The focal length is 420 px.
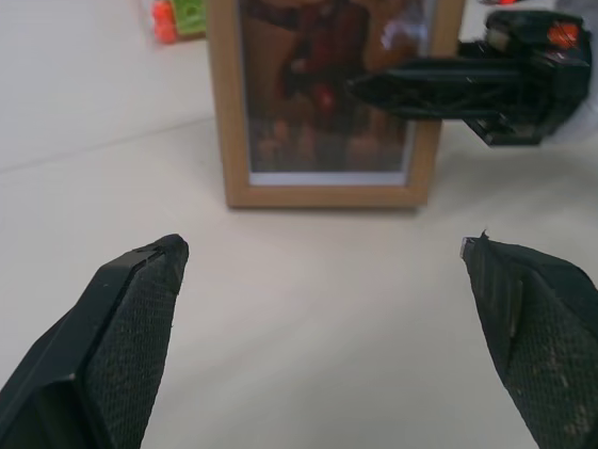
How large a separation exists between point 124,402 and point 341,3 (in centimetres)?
19.1

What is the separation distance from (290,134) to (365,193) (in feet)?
0.190

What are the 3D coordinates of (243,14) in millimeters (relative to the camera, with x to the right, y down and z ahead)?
(-27, -101, 198)

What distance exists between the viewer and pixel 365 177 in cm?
24.9

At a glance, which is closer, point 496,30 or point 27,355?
point 27,355

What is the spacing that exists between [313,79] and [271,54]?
0.025 metres

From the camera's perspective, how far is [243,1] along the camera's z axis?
194 mm

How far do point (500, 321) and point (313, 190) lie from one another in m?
0.177

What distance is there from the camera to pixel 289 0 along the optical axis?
0.639 feet

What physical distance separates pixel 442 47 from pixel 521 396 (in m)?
0.177

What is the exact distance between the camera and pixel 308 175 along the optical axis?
0.818 ft

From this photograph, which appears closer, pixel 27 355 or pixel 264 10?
pixel 27 355

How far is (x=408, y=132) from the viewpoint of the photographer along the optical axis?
0.762ft

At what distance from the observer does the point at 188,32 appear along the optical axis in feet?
1.367

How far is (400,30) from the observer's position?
202 millimetres

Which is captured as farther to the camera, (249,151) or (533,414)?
(249,151)

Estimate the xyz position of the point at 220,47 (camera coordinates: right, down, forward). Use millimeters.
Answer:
(-39, -89, 207)

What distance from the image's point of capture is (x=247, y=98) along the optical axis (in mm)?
223

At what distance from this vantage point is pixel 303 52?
8.22 inches

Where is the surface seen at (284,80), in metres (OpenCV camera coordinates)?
(-0.008, -0.075, 0.217)
